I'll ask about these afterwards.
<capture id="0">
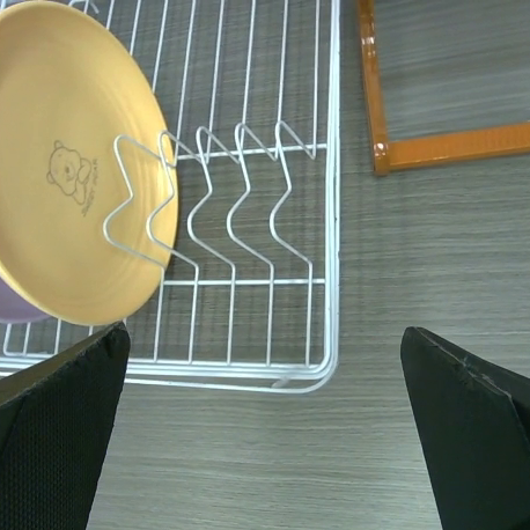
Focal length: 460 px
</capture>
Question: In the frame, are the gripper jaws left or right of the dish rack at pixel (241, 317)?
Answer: right

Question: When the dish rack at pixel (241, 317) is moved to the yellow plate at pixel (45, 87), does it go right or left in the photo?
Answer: left

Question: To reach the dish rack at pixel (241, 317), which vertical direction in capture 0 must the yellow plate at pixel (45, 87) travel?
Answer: down

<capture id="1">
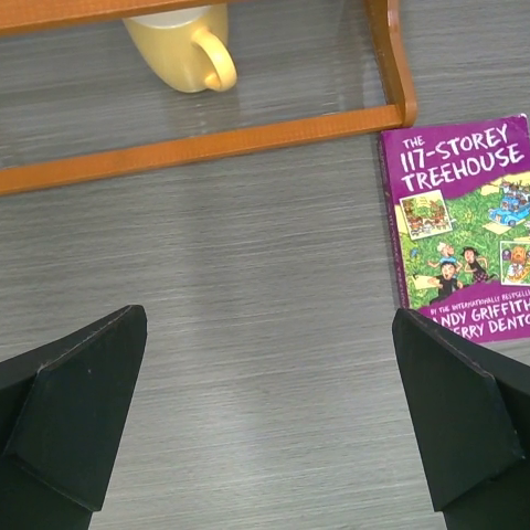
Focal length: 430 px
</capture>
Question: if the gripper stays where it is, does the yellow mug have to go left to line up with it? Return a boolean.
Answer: false

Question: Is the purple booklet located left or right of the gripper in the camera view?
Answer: right

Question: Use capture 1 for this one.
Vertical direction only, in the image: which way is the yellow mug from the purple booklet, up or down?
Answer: up

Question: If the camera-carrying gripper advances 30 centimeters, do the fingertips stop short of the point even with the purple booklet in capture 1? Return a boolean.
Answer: false

